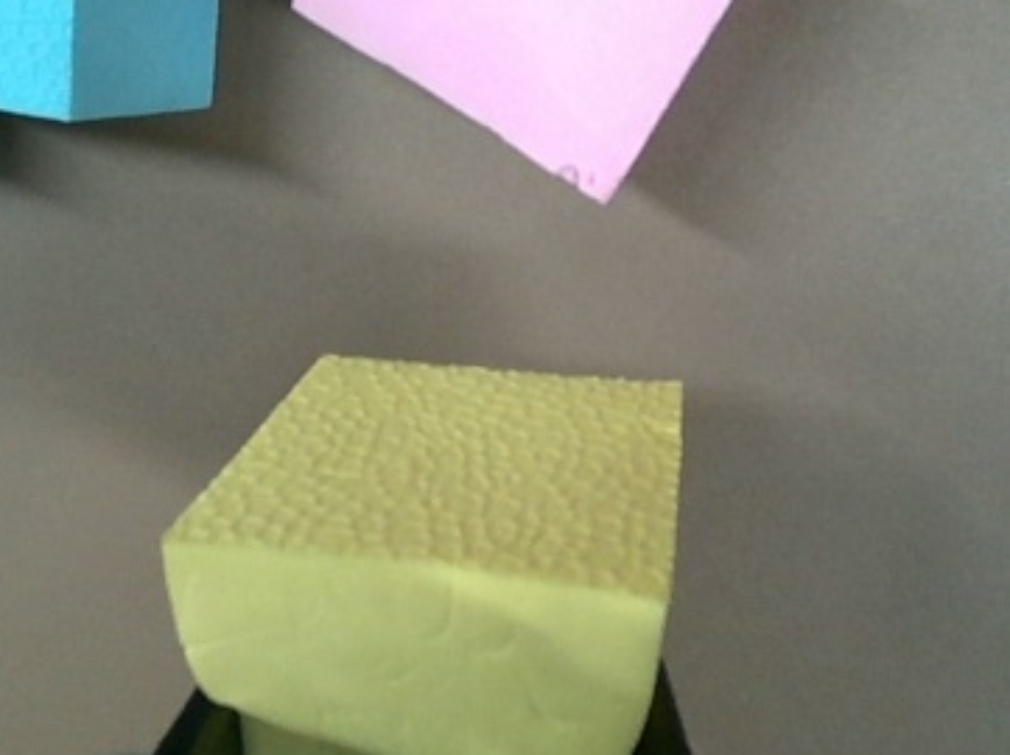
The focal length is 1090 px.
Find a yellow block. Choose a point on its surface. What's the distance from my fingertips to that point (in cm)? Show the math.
Where the fingertips would meet: at (438, 743), depth ≈ 16.4 cm
Yellow block: at (421, 580), depth ≈ 12.3 cm
Forward = object depth − fingertip depth = 12.3 − 16.4 = -4.1 cm
Right of the fingertips ≈ 0.1 cm
Down from the fingertips ≈ -3.4 cm
Total distance = √(forward² + right² + down²) = √((-4.1)² + 0.1² + (-3.4)²) = 5.3 cm
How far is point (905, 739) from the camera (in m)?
0.264
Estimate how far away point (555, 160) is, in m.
0.183
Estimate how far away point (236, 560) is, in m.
0.126
